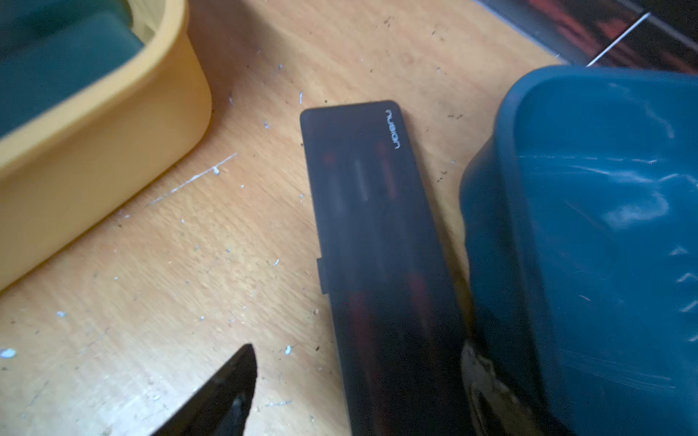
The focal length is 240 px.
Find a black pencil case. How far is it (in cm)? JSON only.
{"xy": [377, 226], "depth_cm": 14.5}
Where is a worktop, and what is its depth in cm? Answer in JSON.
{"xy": [189, 283], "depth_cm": 14.1}
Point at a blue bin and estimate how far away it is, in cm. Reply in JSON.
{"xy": [586, 188], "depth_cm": 18.4}
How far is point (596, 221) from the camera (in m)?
0.180
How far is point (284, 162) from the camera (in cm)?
17.1
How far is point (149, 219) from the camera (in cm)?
14.9
